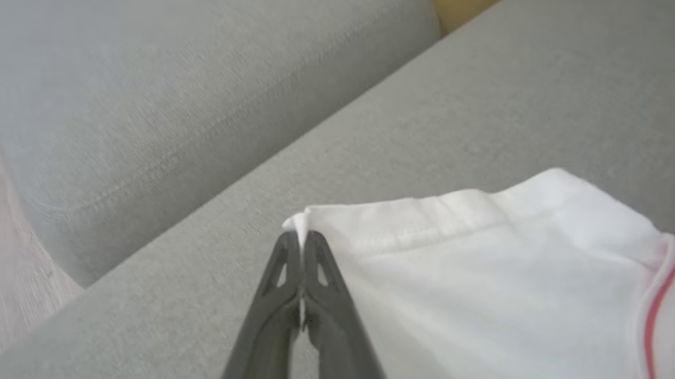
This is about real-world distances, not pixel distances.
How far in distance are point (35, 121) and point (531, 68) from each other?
0.479 meters

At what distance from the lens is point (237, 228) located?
224 millimetres

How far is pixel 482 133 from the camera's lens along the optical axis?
0.242 m

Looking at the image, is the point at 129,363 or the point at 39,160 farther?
the point at 39,160

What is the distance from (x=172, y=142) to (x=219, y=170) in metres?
0.053

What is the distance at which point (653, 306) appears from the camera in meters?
0.158

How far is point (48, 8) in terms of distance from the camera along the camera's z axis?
47.5cm

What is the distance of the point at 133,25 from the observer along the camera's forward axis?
0.404 metres

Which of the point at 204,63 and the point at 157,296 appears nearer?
the point at 157,296

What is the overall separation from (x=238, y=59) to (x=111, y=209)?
20.2 cm

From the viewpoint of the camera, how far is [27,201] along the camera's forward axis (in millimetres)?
309

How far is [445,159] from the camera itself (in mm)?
232

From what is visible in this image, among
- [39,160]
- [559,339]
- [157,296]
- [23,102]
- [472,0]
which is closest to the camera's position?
[559,339]

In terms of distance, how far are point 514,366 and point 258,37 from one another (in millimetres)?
375

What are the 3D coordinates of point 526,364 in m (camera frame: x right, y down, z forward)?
(0.082, 0.076, 0.153)

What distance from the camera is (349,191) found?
0.741 feet

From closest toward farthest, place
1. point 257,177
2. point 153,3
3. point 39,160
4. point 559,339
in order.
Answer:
1. point 559,339
2. point 257,177
3. point 39,160
4. point 153,3

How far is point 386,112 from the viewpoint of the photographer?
276 mm

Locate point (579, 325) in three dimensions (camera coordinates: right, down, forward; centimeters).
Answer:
(10.8, 6.1, 16.0)

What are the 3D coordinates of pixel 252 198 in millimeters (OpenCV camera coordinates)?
(-61, 6, 242)

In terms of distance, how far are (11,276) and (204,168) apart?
0.641m

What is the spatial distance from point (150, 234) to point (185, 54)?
199 mm
